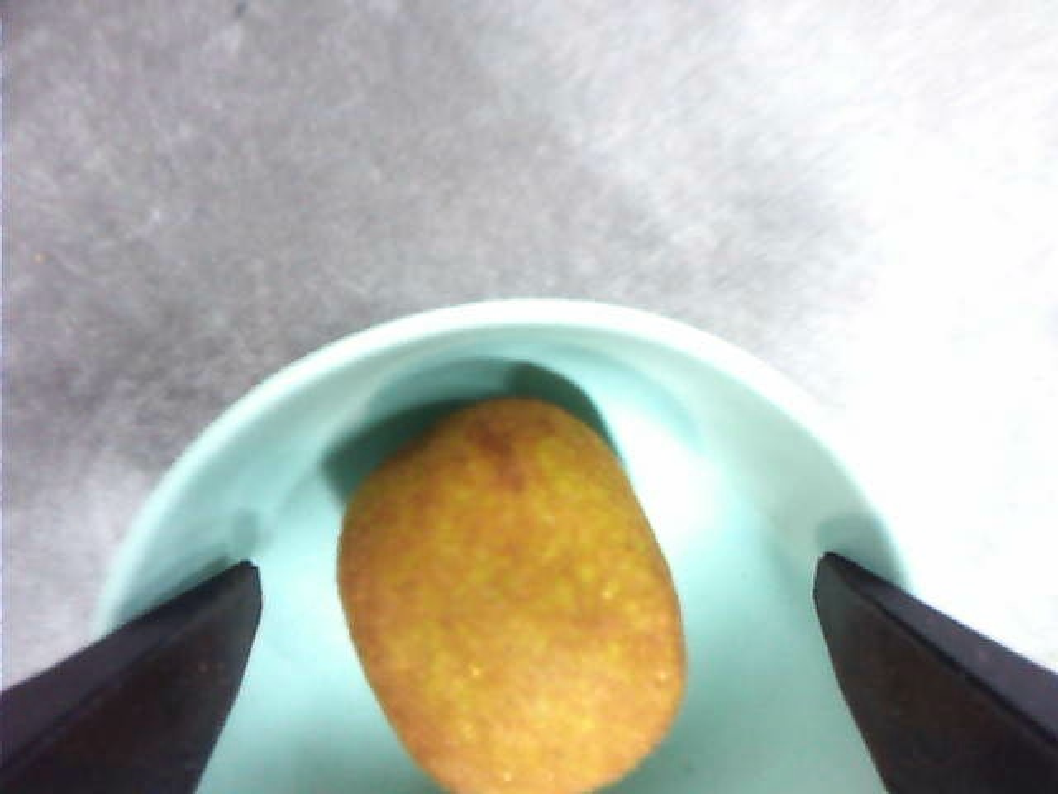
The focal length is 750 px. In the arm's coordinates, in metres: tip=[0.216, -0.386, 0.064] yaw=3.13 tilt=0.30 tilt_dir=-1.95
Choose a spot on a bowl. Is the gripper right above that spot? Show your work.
Bowl: pixel (744, 488)
Where the gripper would land: (547, 578)
Offset right in the image ≈ 0.045 m
Offset up in the image ≈ 0.008 m
Image right, in the arm's axes = (cos(yaw), sin(yaw)) = (cos(3.13), sin(3.13)) = (-1.000, 0.012)
Image up, in the arm's axes = (-sin(yaw), cos(yaw)) = (-0.012, -1.000)
Move = offset right × image right + offset up × image up = 0.045 × (-1.000, 0.012) + 0.008 × (-0.012, -1.000) = (-0.045, -0.007) m
Goal = tip + move = (0.216, -0.386) + (-0.045, -0.007) = (0.171, -0.393) m
Distance to move = √((-0.045)² + (-0.007)²) = 0.046 m
Lined up (within 0.02 m)? 0.046 ≥ 0.02, so no
